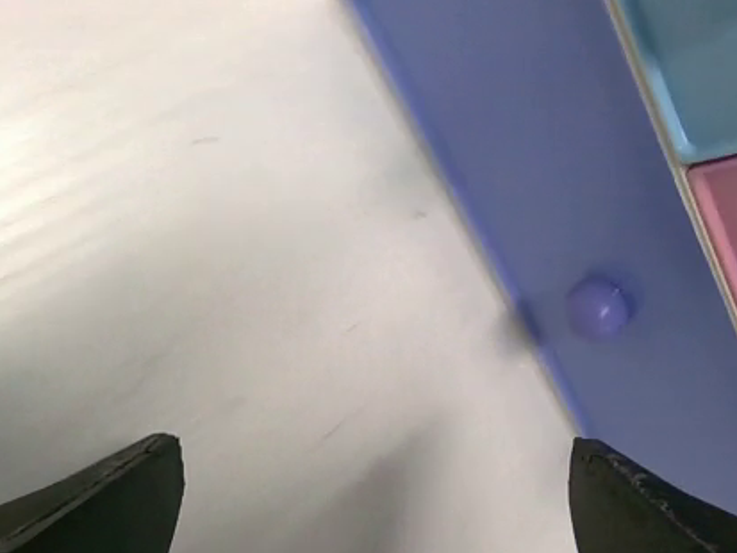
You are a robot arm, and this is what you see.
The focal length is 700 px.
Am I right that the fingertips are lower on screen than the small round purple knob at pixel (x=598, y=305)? yes
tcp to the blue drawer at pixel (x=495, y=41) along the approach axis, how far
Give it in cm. 9.8 cm
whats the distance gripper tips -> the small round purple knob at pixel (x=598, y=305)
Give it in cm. 9.0 cm
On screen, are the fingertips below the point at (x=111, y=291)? yes
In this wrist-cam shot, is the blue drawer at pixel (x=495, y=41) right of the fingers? yes
